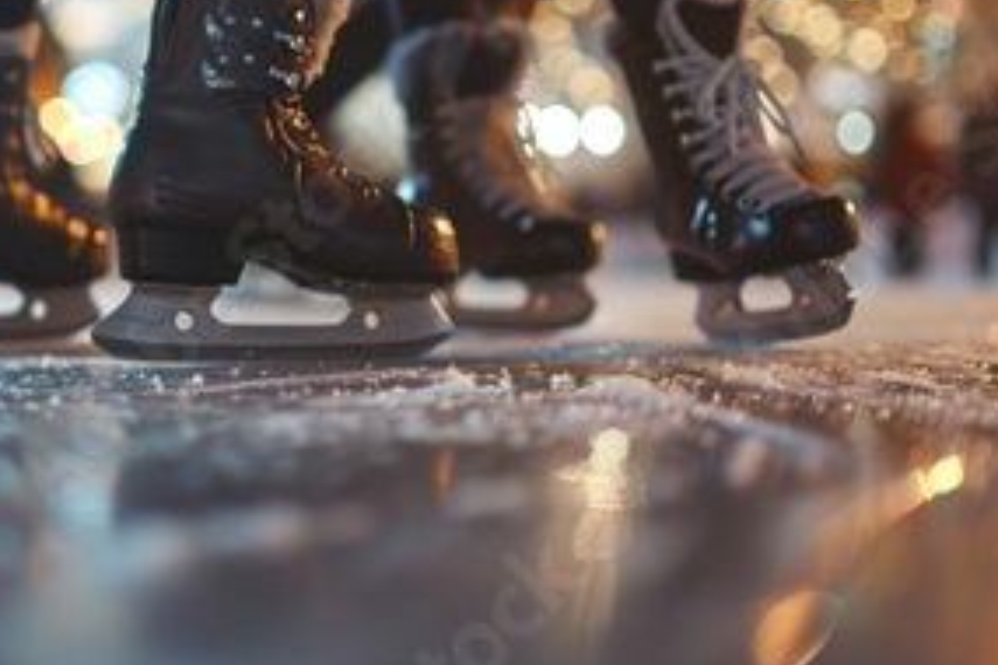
Judging from the image, how far is the ice skate at pixel (x=257, y=194) from the skate blade at pixel (x=285, y=341)? (Unit: m)

distance from the ice skate at pixel (x=257, y=194) to the skate blade at pixel (x=285, y=341) is roughly 0.12 meters

For my depth test, please say which of the spot at (x=558, y=243) and the skate blade at pixel (x=285, y=341) is the farther object.

Of the spot at (x=558, y=243) and the skate blade at pixel (x=285, y=341), the one sitting further away is the spot at (x=558, y=243).

i need the depth for the spot at (x=733, y=561)
(Unit: m)

The range from the camera to the spot at (x=733, y=561) is 0.73 meters.

